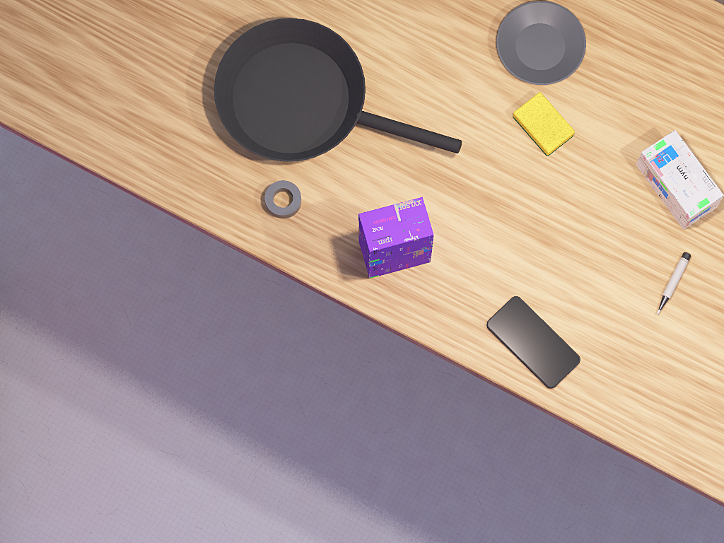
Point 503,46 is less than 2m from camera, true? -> No
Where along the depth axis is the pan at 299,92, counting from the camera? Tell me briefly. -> The depth of the pan at 299,92 is 3.33m.
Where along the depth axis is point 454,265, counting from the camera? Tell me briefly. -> Relative to the camera, point 454,265 sits at a depth of 3.26m.
